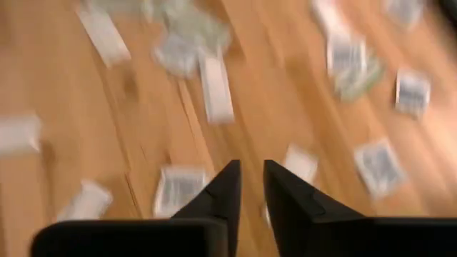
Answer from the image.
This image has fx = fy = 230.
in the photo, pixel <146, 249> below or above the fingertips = below
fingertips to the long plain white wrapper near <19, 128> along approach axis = 14.9 centimetres
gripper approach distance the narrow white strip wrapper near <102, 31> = 22.9 centimetres
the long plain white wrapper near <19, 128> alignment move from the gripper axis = left 25.6 centimetres; down 3.6 centimetres
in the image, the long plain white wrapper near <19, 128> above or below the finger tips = above
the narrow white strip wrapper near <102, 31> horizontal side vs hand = left
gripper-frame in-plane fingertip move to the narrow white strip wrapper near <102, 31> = left 18.3 centimetres; up 6.9 centimetres
